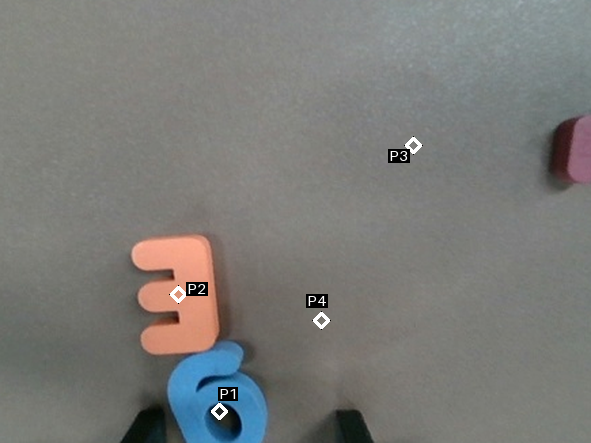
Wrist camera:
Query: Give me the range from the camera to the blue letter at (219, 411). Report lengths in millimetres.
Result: 149 millimetres
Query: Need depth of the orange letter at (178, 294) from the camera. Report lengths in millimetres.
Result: 140 millimetres
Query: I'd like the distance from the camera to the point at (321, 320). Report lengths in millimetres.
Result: 148 millimetres
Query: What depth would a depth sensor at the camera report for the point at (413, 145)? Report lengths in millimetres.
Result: 143 millimetres
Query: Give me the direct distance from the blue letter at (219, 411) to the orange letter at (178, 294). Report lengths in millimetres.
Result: 38 millimetres
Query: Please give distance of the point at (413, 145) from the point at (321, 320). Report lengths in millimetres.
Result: 54 millimetres
